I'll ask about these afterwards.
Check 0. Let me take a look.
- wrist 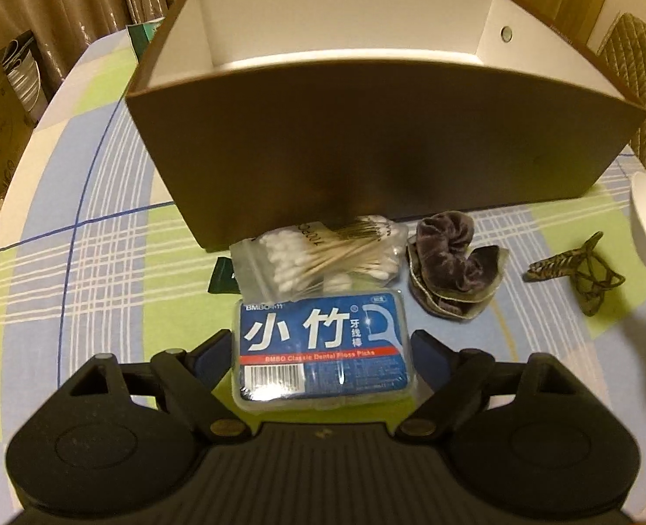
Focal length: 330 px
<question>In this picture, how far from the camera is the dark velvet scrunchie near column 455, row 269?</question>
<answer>16.1 centimetres</answer>
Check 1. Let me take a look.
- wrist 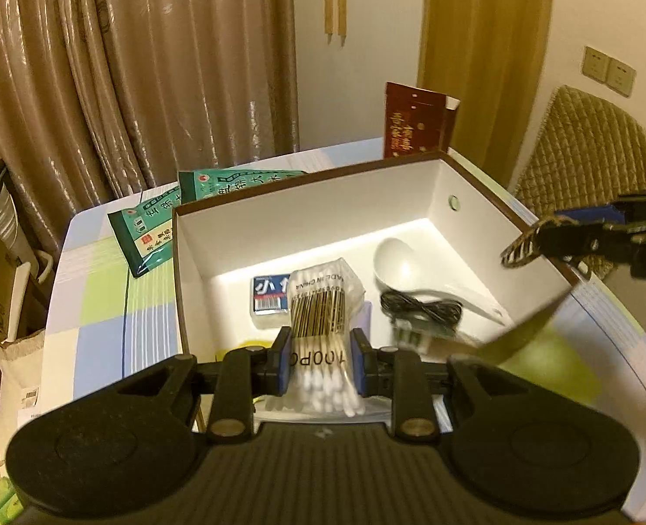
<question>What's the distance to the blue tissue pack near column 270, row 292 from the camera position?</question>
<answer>34.4 centimetres</answer>
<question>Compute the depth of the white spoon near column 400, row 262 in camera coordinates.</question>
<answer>39.2 centimetres</answer>
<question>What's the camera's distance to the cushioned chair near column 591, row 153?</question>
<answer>61.2 centimetres</answer>
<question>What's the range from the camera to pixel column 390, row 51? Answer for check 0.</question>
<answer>31.9 centimetres</answer>
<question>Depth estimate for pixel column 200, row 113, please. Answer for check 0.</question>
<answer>10.9 centimetres</answer>
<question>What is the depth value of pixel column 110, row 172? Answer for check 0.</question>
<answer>23.0 centimetres</answer>
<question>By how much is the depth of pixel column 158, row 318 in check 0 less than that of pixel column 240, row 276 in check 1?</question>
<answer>22.1 centimetres</answer>
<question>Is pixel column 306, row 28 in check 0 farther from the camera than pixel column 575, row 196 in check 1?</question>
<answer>nope</answer>
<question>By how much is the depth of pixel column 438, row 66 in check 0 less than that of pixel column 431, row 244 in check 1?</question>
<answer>33.2 centimetres</answer>
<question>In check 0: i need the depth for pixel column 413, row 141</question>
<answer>14.5 centimetres</answer>
